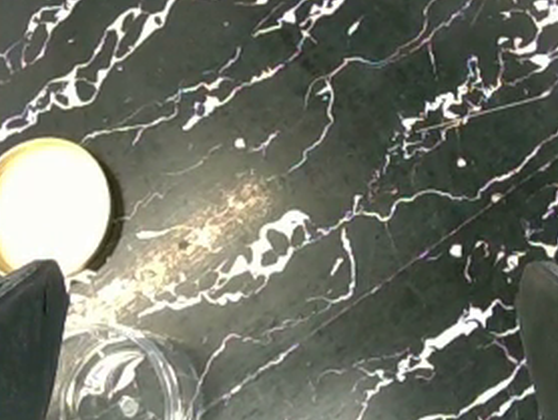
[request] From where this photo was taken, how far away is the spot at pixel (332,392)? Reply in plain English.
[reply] The range from the camera to the spot at pixel (332,392) is 16.5 in.
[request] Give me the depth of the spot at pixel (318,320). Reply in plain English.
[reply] The z-distance from the camera to the spot at pixel (318,320) is 16.9 in.
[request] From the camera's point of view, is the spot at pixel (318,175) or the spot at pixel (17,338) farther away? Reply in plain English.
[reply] Seen from the camera, of the spot at pixel (17,338) and the spot at pixel (318,175) the further one is the spot at pixel (318,175).
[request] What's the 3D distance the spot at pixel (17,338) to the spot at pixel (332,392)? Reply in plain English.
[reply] A string stretched from the spot at pixel (17,338) to the spot at pixel (332,392) would measure 12.2 in.
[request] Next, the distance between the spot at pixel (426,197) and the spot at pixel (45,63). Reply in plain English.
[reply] The segment joining the spot at pixel (426,197) and the spot at pixel (45,63) has a length of 9.9 in.
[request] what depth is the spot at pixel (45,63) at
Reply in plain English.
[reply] The camera depth at the spot at pixel (45,63) is 19.4 in.
